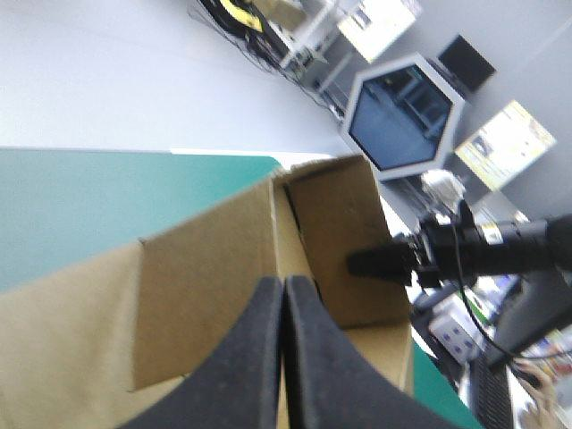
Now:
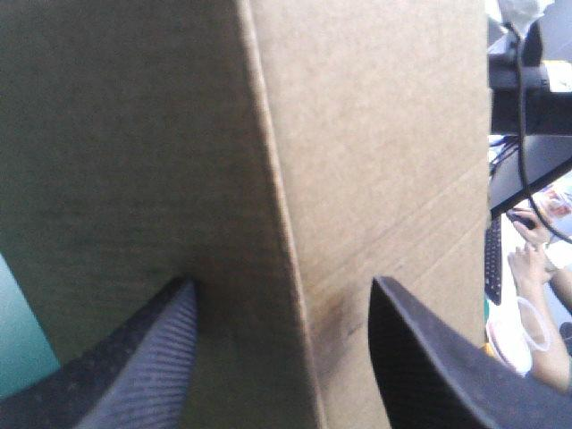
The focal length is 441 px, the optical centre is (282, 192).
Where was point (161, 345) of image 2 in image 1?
on the gripper
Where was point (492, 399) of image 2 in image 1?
on the gripper
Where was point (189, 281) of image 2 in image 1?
on the gripper
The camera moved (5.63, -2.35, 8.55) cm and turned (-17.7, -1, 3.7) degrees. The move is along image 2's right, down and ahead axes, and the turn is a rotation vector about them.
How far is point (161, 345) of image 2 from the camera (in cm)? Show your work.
In image 1: it moves with the camera, so can't triangulate
Depth by eye ~ 8.9 cm
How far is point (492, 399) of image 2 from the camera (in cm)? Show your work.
In image 1: it moves with the camera, so can't triangulate
Depth by eye ~ 6.5 cm
